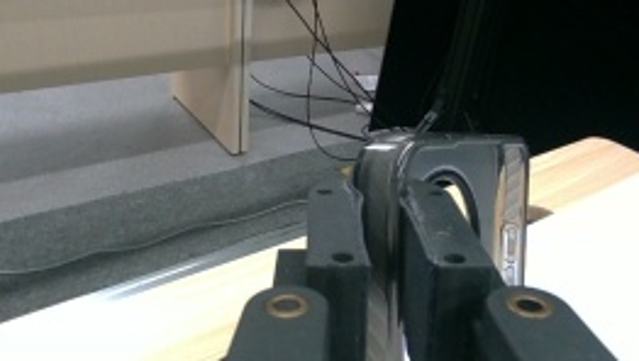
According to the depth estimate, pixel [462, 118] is 1.5 m from the camera.
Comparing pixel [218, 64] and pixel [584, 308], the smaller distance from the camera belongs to pixel [584, 308].
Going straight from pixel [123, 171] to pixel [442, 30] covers 1.1 m.
